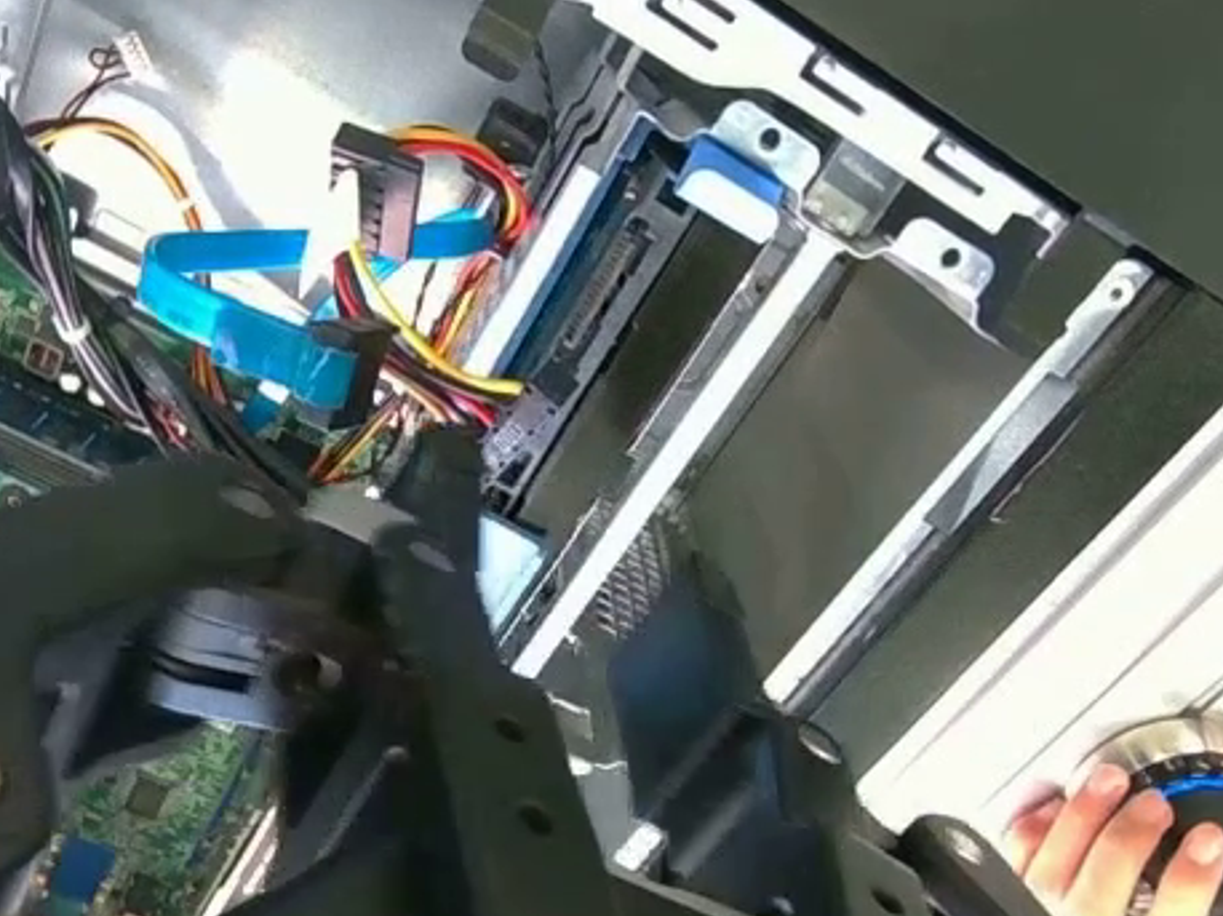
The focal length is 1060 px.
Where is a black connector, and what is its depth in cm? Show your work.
Pixel: (388, 174)
Endpoints: (376, 134), (376, 255)
Size in the image = 255 - 134 = 121 px
Actual size ≈ 1.9 cm
Depth = focal length · actual size / size in the image = 1060 · 1.9 / 121 = 16.6 cm
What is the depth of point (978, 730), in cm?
42.0
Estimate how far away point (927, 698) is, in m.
0.197
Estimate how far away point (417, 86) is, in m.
0.302
